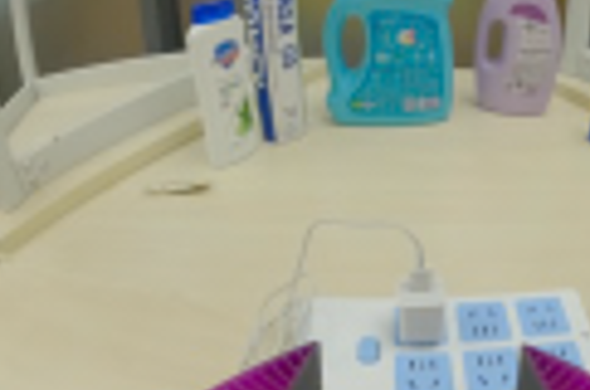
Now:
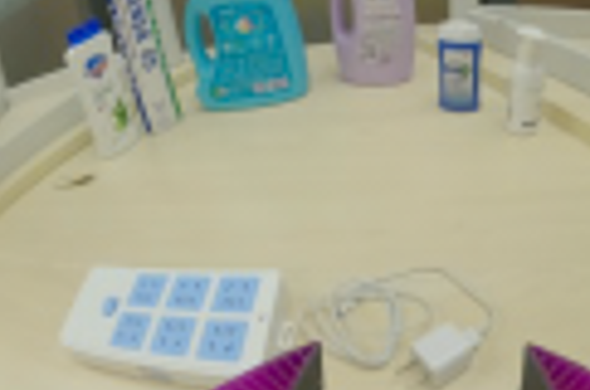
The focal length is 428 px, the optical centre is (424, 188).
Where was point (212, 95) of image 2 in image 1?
[349, 107]
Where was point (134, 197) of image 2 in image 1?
[290, 212]
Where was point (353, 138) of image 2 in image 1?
[529, 165]
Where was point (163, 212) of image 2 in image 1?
[348, 231]
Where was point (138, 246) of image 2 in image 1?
[334, 270]
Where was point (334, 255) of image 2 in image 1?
[581, 274]
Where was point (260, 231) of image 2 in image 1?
[492, 253]
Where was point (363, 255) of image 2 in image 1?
out of view
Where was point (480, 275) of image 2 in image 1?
out of view
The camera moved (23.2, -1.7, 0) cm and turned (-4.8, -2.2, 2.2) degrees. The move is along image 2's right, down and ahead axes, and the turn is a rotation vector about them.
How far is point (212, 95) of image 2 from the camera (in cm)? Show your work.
Same point in image 1: (349, 107)
Lens distortion: too large to triangulate
Depth by eye ≈ 57.5 cm
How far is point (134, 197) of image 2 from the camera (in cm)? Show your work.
Same point in image 1: (290, 212)
Lens distortion: too large to triangulate
Depth by eye ≈ 43.1 cm
